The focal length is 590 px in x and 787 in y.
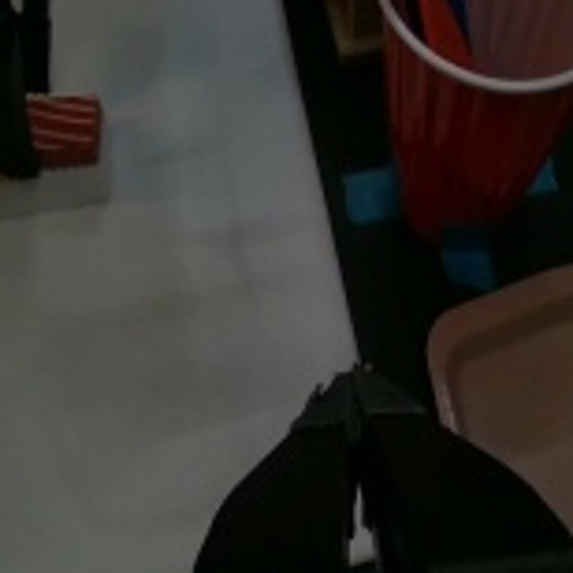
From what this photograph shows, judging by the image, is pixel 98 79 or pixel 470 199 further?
pixel 98 79

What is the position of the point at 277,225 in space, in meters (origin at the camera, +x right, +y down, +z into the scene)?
(-0.004, -0.023, 0.304)

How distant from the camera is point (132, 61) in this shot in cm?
36.1

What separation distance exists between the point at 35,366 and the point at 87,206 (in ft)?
0.234

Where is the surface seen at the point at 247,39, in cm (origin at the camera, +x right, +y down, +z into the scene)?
(-2.3, -11.1, 36.0)

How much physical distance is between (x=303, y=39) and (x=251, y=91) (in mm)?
43

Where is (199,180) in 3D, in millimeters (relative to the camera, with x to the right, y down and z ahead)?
(-46, -42, 320)

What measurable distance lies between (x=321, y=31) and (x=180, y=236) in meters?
0.132

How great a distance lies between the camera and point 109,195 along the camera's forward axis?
0.321 m

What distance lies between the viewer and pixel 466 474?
3.50 inches

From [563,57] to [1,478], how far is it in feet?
0.922

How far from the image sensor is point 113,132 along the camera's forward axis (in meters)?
0.339

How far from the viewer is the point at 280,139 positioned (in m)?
0.326

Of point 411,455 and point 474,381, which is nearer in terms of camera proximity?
point 411,455

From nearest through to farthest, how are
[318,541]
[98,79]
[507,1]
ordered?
[318,541]
[507,1]
[98,79]

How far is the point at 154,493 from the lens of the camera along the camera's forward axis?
25.3 cm

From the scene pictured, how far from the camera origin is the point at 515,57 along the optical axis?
27.6 cm

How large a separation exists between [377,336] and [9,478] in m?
0.173

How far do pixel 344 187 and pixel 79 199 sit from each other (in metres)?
0.141

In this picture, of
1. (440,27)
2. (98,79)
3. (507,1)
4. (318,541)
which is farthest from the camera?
(98,79)

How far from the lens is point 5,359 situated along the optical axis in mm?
287

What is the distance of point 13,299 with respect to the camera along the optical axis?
0.300 m

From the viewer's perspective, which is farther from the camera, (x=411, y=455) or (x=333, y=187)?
(x=333, y=187)
